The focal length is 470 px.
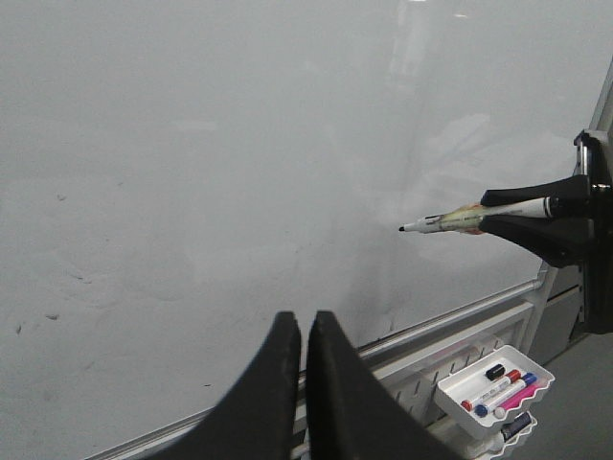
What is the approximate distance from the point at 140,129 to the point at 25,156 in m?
0.06

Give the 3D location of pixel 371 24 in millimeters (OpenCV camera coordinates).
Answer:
(47, -137, 350)

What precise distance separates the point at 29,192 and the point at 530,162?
54.2 centimetres

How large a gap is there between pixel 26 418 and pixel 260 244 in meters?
0.18

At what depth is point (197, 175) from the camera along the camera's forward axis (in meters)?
0.30

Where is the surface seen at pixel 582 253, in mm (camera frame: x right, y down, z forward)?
(194, 30, 335)

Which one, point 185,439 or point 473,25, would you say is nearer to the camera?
point 185,439

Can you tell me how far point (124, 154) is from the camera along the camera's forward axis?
271mm

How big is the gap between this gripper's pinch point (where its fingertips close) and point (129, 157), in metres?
0.20

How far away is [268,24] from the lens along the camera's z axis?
298 millimetres

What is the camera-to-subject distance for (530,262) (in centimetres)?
70.3

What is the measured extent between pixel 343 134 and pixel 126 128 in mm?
168

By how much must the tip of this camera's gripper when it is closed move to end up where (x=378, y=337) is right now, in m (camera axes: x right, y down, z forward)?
(0.078, 0.104, 0.396)

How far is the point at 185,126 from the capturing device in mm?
288

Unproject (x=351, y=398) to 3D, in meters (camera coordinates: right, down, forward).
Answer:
(0.007, 0.030, 0.077)

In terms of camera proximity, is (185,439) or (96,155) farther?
(96,155)

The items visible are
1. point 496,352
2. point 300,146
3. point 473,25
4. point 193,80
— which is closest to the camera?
point 193,80

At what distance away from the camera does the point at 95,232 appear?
0.28m

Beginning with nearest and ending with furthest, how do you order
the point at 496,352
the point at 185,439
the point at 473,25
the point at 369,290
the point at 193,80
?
the point at 185,439
the point at 193,80
the point at 473,25
the point at 369,290
the point at 496,352

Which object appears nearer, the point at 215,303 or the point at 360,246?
the point at 215,303

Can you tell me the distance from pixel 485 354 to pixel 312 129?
55.2cm

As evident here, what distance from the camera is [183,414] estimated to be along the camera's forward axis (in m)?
0.37

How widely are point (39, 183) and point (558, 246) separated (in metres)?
0.34

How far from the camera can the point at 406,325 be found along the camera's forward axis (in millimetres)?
541

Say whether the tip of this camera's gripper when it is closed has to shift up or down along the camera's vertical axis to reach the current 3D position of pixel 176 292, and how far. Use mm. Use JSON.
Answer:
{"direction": "down", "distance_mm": 23}

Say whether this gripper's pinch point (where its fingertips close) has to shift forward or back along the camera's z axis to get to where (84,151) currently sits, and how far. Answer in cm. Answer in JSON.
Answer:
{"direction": "forward", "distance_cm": 14.1}

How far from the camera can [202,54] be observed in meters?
0.28
